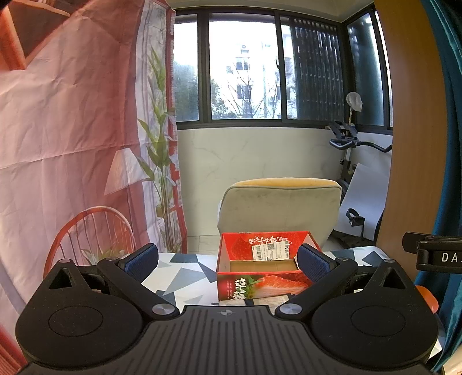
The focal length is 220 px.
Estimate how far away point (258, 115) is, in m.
1.919
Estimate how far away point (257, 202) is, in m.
0.687
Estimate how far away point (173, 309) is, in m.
0.060
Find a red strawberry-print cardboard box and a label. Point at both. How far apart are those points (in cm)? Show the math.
Red strawberry-print cardboard box: pixel (262, 279), depth ≈ 51.6 cm
Label: pixel (275, 250), depth ≈ 73.4 cm
Difference in the image plane ≈ 8.1 cm
Depth difference = 73.4 − 51.6 = 21.8 cm
Straight-line distance = √(difference in the image plane² + depth difference²) = √(8.1² + 21.8²) = 23.3 cm
